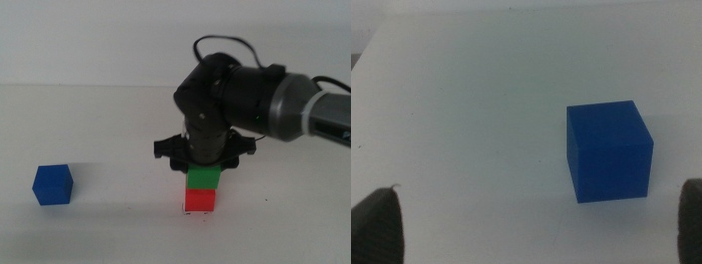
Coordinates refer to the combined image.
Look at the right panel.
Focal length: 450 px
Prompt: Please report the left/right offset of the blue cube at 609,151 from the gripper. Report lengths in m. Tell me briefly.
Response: 0.050 metres right or so.

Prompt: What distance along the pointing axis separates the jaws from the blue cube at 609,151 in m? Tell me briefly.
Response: Approx. 0.159 metres.

